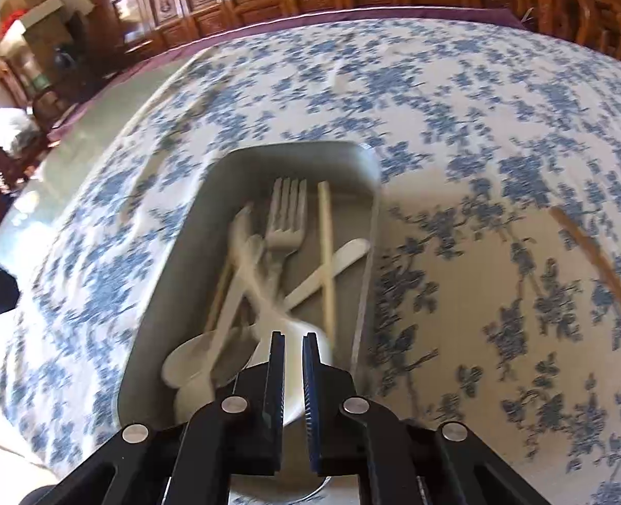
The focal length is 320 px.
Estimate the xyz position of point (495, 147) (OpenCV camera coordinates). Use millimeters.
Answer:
(170, -97, 243)

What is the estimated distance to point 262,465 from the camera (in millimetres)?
63

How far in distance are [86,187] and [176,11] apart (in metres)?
1.280

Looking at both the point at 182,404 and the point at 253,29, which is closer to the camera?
the point at 182,404

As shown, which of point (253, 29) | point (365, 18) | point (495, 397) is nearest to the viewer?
point (495, 397)

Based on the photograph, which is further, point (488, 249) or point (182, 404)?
point (488, 249)

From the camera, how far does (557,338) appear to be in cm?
14.9

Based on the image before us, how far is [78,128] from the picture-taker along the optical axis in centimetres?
59.2

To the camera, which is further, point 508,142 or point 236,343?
point 508,142

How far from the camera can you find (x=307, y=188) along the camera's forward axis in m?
0.235

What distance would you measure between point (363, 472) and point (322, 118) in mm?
321

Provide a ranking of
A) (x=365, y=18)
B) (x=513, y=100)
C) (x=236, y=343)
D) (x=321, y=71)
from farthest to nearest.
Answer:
(x=365, y=18) → (x=321, y=71) → (x=513, y=100) → (x=236, y=343)

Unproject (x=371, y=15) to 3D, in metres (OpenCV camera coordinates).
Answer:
(0.215, -0.783, 0.819)

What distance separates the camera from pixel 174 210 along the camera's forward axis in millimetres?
289

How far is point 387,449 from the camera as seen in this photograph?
0.062 meters

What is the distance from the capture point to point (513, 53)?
0.344 m

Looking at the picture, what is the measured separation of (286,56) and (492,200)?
405mm

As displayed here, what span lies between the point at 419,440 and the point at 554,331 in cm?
15.1

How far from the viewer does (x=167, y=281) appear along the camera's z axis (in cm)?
17.9

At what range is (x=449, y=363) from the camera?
0.162 meters

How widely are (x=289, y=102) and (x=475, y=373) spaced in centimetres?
33.3

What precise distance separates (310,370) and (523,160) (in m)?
0.261

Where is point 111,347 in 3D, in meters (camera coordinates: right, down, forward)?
(-0.164, 0.078, 0.216)
